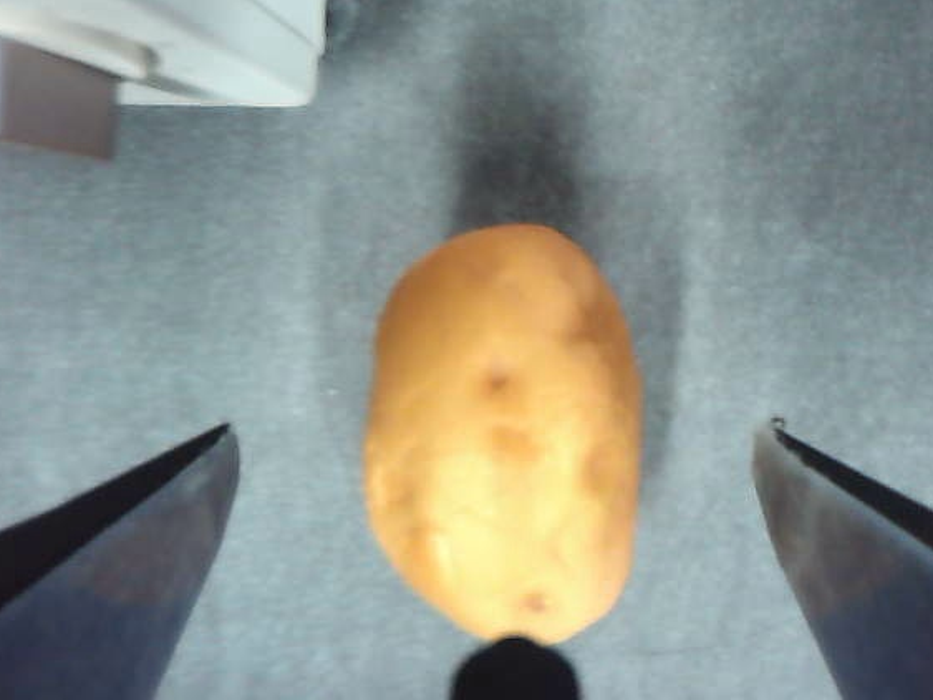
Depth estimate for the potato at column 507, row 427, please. 14.8 centimeters
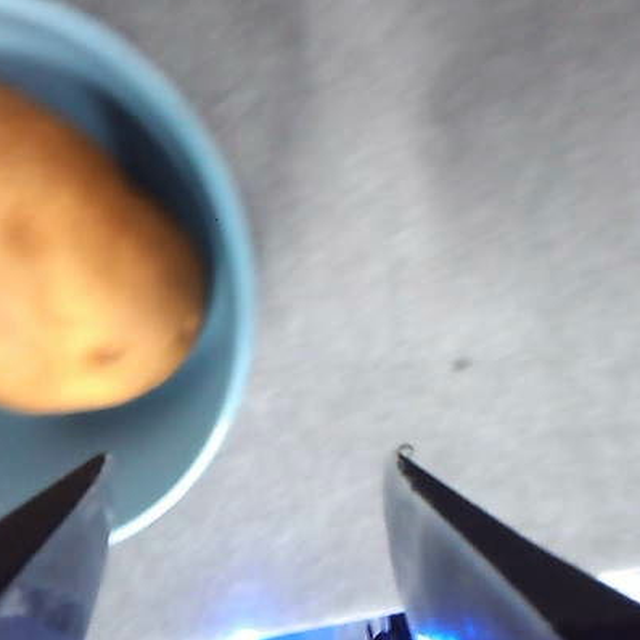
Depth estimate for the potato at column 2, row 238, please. 14.6 centimeters
